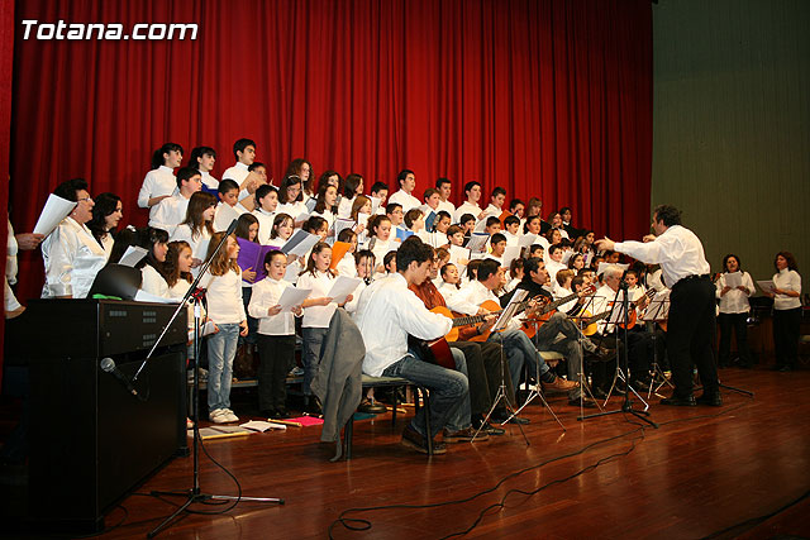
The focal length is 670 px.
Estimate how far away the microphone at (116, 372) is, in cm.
258.2
